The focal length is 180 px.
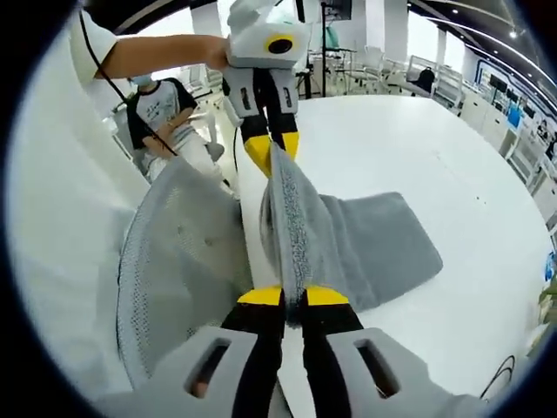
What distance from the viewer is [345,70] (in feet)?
8.22

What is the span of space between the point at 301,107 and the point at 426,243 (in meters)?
0.63

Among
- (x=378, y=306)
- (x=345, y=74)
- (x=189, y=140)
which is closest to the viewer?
(x=378, y=306)

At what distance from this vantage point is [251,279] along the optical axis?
0.29 m

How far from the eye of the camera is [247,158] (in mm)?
475

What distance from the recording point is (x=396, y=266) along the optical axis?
25.7 cm

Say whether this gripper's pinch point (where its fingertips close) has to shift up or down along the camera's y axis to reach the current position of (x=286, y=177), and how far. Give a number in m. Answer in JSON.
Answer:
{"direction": "up", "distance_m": 0.078}

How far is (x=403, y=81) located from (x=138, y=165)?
344.7 centimetres

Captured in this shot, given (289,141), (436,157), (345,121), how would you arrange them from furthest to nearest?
(345,121) > (436,157) > (289,141)

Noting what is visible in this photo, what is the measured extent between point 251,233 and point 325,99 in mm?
669

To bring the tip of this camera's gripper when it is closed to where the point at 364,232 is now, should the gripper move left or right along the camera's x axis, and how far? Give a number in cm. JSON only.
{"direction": "right", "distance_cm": 12.3}

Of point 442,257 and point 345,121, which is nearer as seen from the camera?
point 442,257

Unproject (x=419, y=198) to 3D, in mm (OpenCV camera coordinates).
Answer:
(290, -11, 335)

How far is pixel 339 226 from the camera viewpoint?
31.0 cm

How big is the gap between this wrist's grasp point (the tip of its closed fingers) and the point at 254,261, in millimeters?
186

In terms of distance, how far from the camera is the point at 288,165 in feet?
0.53

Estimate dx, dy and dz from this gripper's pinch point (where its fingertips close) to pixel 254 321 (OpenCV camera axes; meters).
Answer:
(-0.026, -0.004, -0.060)

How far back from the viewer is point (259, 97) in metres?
0.19

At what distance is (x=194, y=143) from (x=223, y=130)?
55.10 inches

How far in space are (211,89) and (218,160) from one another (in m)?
3.04

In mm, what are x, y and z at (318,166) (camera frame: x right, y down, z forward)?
(70, -87, 426)

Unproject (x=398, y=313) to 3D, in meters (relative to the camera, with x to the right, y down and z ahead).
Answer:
(0.169, 0.168, 0.210)

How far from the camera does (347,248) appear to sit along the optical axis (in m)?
0.28

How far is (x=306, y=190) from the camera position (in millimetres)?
160

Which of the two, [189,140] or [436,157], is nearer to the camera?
[436,157]

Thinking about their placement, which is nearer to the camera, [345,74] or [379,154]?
[379,154]

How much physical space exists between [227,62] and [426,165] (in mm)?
517
